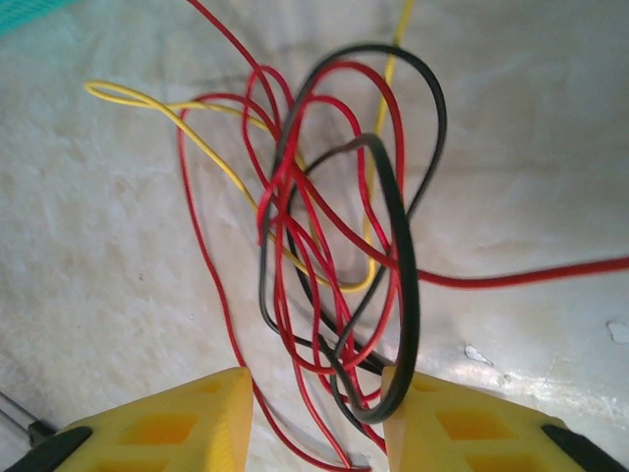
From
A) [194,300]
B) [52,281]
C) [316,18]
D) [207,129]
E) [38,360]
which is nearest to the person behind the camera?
[316,18]

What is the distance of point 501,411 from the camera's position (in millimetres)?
69

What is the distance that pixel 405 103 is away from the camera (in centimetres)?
16.0

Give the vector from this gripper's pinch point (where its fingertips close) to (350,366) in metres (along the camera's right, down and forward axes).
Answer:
(0.016, 0.022, 0.083)

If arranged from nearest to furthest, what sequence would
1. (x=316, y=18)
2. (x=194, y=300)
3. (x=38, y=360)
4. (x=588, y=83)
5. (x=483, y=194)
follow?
1. (x=588, y=83)
2. (x=483, y=194)
3. (x=316, y=18)
4. (x=194, y=300)
5. (x=38, y=360)

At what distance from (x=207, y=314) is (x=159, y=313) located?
0.172ft

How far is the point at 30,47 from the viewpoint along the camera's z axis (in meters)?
0.320

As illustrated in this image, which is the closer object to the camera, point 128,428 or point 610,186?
point 128,428

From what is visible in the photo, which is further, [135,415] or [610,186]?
[610,186]

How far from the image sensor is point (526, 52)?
0.441 ft

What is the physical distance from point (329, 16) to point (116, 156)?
18.8cm

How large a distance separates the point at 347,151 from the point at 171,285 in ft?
0.532

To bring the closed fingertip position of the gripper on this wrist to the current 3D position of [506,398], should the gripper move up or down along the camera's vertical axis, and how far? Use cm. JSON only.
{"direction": "down", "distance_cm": 3.0}

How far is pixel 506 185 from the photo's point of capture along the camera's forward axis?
0.145 m

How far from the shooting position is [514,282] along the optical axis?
145 millimetres

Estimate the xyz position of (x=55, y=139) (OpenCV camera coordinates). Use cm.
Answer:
(-21.8, -8.5, 32.2)

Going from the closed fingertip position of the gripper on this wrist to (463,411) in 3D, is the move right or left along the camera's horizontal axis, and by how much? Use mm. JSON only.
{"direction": "right", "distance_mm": 27}

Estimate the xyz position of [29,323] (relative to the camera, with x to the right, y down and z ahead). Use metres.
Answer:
(-0.307, 0.089, 0.413)

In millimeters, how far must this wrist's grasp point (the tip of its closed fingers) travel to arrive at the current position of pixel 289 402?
143

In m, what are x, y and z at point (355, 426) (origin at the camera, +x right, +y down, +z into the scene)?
(0.021, 0.095, 0.196)

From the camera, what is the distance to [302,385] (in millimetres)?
196

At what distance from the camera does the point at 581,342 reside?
0.139 m

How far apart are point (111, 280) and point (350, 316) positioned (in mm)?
218

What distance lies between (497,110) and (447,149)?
0.022 meters

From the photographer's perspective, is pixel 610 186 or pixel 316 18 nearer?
pixel 610 186

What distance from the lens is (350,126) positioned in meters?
0.175

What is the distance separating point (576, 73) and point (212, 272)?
0.661 feet
